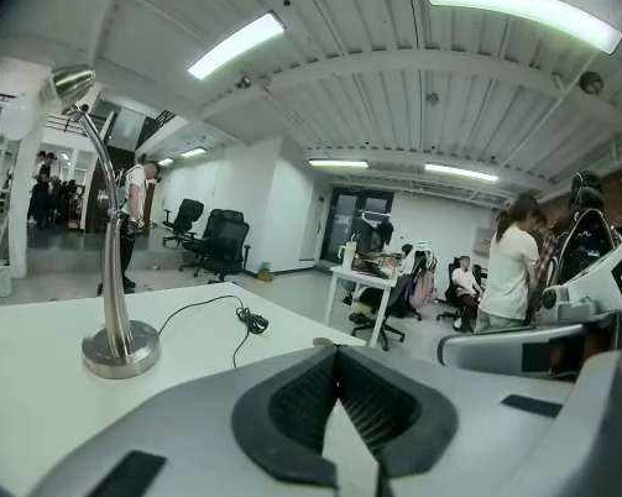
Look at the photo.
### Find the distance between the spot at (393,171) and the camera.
3.68 metres

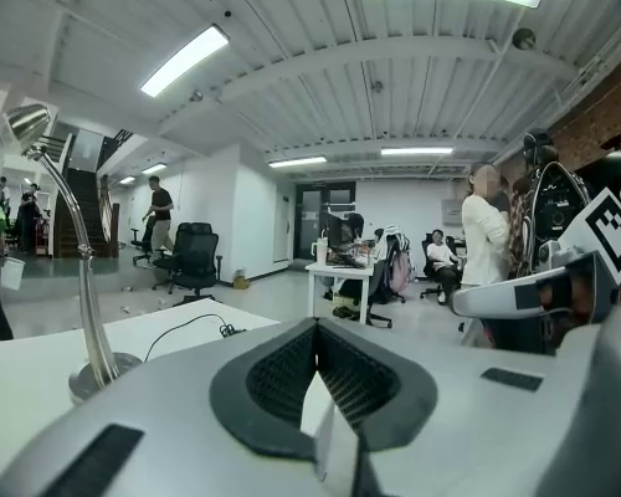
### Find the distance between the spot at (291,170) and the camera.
4.60 metres

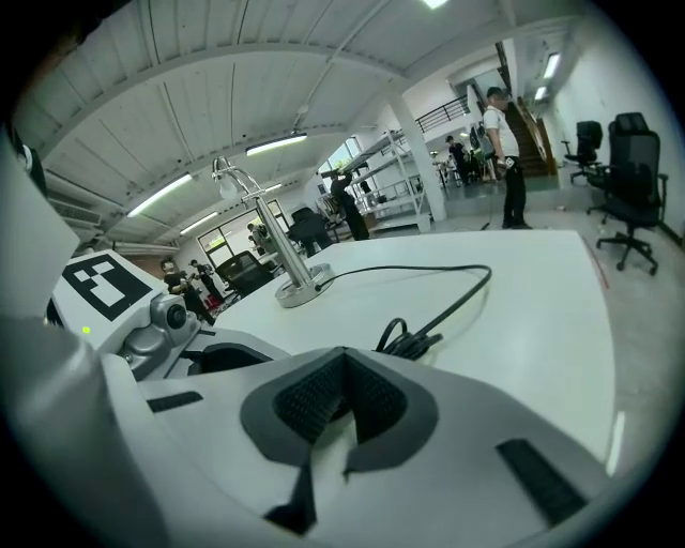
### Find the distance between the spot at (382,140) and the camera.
2.46 metres

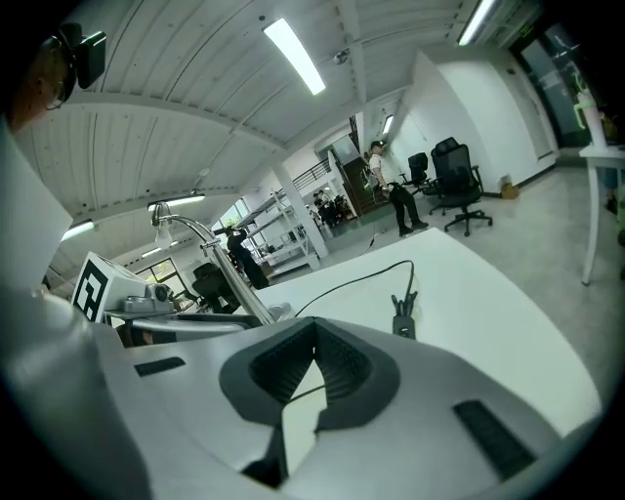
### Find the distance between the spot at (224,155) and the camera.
2.34 metres

